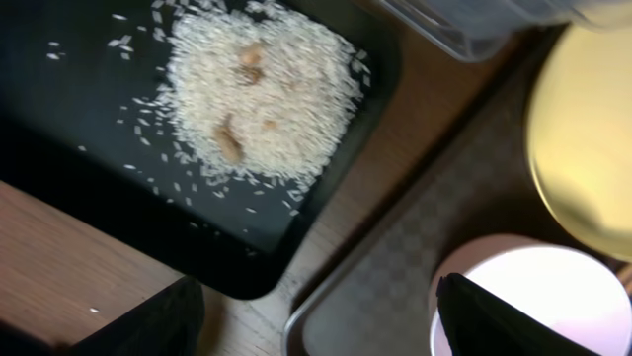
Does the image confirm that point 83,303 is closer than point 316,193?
No

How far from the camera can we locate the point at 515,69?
20.6 centimetres

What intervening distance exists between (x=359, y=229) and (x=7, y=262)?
285 mm

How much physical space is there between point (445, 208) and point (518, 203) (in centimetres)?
5.1

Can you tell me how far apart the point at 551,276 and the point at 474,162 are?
8.7 centimetres

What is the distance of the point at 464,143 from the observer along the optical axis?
21.8cm

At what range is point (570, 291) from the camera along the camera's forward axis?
217mm

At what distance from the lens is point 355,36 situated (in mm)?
205

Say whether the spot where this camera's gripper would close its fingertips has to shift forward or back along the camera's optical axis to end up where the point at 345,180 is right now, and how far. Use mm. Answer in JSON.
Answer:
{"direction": "forward", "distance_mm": 135}

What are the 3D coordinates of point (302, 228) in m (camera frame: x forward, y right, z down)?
(0.222, -0.011, 0.035)

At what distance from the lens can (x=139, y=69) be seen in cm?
21.4

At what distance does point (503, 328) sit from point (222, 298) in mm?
237

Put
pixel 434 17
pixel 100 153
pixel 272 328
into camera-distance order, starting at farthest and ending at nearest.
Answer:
pixel 272 328, pixel 100 153, pixel 434 17

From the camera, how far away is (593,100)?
20.6 cm

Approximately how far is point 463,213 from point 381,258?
6.8 cm

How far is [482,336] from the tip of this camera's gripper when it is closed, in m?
0.05

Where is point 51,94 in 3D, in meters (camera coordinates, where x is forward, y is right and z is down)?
(0.221, -0.186, -0.059)

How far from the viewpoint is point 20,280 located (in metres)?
0.26

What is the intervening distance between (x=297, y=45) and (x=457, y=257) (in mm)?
179

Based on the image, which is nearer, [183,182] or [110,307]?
[183,182]

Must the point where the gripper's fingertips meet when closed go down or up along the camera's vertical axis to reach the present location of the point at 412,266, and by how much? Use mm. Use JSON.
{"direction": "down", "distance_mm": 33}

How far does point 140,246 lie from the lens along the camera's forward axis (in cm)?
20.3

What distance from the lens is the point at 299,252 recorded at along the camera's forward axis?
0.24 metres

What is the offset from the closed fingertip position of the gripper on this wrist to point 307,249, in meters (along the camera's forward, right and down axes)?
(0.149, -0.007, 0.020)

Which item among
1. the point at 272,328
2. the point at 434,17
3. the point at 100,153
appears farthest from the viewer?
the point at 272,328

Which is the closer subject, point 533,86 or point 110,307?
point 533,86

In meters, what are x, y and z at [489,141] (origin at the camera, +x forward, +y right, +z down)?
(0.217, 0.116, -0.025)
